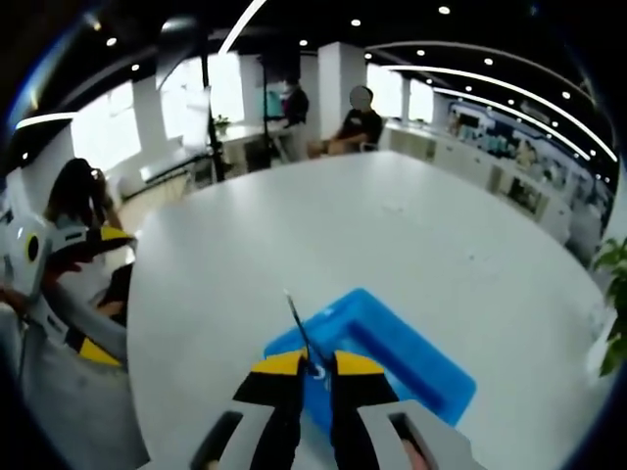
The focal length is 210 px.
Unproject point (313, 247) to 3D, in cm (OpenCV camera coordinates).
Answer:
(-0.4, -0.6, 36.2)

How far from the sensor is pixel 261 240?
0.380 metres

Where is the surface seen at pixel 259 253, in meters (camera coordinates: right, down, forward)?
(-0.098, 0.004, 0.353)

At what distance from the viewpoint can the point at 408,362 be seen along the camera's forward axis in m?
0.185

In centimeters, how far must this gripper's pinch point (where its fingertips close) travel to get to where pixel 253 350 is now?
13.2

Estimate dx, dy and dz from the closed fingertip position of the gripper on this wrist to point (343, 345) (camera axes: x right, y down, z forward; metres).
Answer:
(0.028, 0.047, 0.096)

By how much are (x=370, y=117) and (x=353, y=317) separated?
200.7 centimetres

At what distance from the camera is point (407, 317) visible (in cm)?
24.7

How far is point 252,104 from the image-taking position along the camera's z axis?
10.333 ft

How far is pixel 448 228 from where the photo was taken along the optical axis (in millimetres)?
409

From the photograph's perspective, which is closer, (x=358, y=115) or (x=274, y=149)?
(x=358, y=115)

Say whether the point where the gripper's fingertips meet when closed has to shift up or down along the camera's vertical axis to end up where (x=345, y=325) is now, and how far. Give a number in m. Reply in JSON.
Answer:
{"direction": "down", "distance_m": 0.028}

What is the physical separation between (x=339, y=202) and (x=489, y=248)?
0.381 metres

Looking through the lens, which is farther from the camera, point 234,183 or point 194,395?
point 234,183

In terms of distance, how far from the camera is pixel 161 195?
100.92 inches

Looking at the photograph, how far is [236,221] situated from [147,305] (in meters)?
0.260

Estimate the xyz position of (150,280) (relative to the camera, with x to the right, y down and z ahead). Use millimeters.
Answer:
(-307, 55, 295)

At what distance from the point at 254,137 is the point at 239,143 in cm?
15.3

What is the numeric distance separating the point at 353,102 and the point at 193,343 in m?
2.161

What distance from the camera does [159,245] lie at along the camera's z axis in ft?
1.241

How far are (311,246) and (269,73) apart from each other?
5.589 ft

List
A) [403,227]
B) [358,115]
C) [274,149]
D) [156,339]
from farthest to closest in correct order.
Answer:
1. [274,149]
2. [358,115]
3. [403,227]
4. [156,339]

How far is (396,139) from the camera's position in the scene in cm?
256.9

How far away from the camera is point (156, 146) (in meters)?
2.654

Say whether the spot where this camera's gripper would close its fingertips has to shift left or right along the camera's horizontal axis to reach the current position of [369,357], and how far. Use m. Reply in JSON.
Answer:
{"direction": "right", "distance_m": 0.057}

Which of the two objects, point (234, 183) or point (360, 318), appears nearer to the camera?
point (360, 318)

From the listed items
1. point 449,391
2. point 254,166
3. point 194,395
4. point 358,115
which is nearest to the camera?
point 449,391
